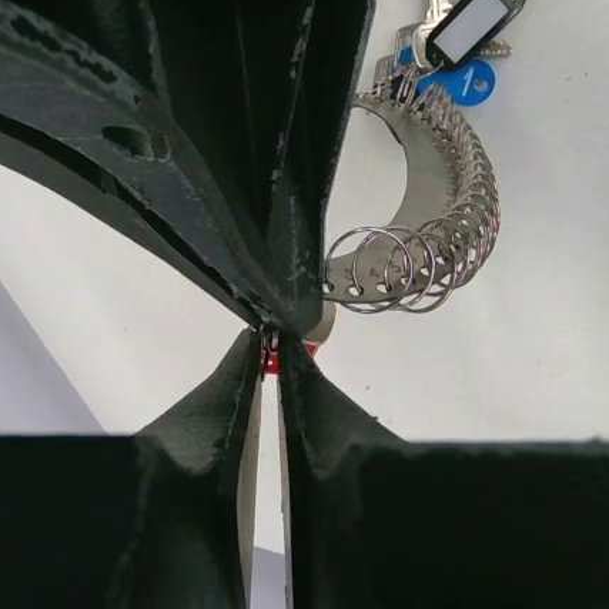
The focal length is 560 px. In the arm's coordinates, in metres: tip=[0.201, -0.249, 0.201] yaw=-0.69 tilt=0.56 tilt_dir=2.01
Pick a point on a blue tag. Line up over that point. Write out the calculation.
Blue tag: at (469, 82)
Going straight down, the gripper lands at: (460, 112)
Offset right in the picture ≈ 0.004 m
Offset up in the picture ≈ 0.019 m
Picture right, in the arm's axes = (cos(yaw), sin(yaw)) = (cos(-0.69), sin(-0.69)) = (0.771, -0.637)
Picture up, in the arm's axes = (-sin(yaw), cos(yaw)) = (0.637, 0.771)
Move = offset right × picture right + offset up × picture up = 0.004 × (0.771, -0.637) + 0.019 × (0.637, 0.771) = (0.015, 0.012) m
Goal = tip + move = (0.201, -0.249) + (0.015, 0.012) = (0.216, -0.237) m
Distance to move = √(0.015² + 0.012²) = 0.019 m
Lined up before moving (within 0.02 m)? 0.019 < 0.02, so yes
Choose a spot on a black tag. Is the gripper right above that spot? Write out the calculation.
Black tag: at (475, 19)
Going straight down, the gripper lands at: (460, 112)
Offset right in the picture ≈ 0.000 m
Offset up in the picture ≈ 0.044 m
Picture right, in the arm's axes = (cos(yaw), sin(yaw)) = (cos(-0.69), sin(-0.69)) = (0.771, -0.637)
Picture up, in the arm's axes = (-sin(yaw), cos(yaw)) = (0.637, 0.771)
Move = offset right × picture right + offset up × picture up = 0.000 × (0.771, -0.637) + 0.044 × (0.637, 0.771) = (0.028, 0.034) m
Goal = tip + move = (0.201, -0.249) + (0.028, 0.034) = (0.229, -0.215) m
Distance to move = √(0.028² + 0.034²) = 0.044 m
Lined up (within 0.02 m)? 0.044 ≥ 0.02, so no
